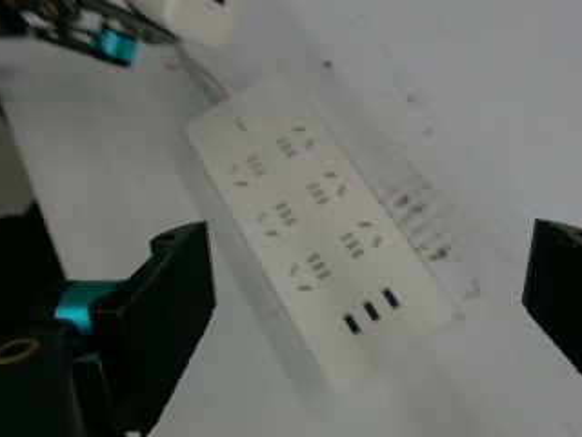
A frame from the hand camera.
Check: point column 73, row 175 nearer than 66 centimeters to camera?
Yes
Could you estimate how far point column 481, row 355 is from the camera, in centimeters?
23.8 centimeters
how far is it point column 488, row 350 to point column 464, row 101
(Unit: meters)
0.185 meters
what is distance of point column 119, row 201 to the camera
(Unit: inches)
12.6 inches
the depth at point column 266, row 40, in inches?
13.7 inches
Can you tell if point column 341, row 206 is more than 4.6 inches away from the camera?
Yes
